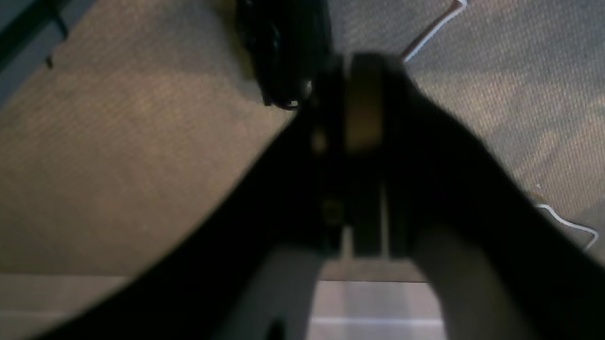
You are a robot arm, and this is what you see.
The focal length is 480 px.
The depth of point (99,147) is 90.1 cm.
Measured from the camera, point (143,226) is 107.0 cm away.
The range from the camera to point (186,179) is 94.4 cm.
